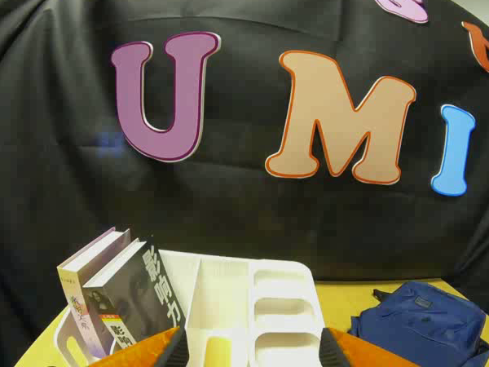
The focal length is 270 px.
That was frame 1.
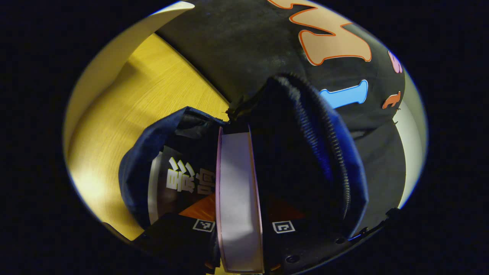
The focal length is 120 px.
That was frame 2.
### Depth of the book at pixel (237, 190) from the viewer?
7.7cm.

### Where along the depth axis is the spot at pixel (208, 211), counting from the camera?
7.3cm.

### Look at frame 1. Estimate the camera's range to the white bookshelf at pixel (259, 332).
26.2cm.

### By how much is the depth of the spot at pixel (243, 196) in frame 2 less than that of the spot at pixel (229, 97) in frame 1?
40.0cm.

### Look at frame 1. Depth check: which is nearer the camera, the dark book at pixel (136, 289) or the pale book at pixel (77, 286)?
The pale book.

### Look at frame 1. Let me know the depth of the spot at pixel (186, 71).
45.1cm.

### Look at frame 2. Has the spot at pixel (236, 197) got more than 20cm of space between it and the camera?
No.

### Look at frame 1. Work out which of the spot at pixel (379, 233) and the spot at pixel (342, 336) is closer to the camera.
The spot at pixel (342, 336).

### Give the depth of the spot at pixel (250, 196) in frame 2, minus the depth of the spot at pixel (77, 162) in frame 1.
-41.4cm.

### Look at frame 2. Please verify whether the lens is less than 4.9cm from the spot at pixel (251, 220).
No.

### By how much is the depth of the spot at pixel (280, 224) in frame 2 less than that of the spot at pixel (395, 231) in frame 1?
51.2cm.

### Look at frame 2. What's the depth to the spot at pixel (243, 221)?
6.2cm.

